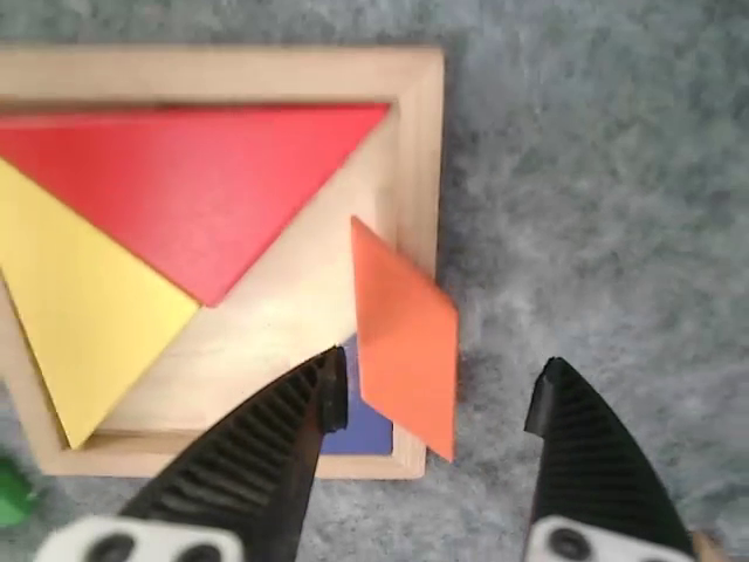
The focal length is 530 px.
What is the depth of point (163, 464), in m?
0.173
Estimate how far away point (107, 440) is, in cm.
17.3
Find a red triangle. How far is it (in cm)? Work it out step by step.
Location: (196, 190)
Opposite edges: (193, 110), (198, 299)
Size in the image = sqrt((198 - 193)**2 + (299 - 110)**2) = 189 px
Real size ~ 4.9 cm
Distance from the camera = focal length * real size / size in the image = 530 * 4.9 / 189 = 13.7 cm
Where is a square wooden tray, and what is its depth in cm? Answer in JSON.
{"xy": [386, 186], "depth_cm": 13.9}
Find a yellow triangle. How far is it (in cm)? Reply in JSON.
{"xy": [100, 315], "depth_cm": 14.6}
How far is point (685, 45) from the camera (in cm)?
12.4
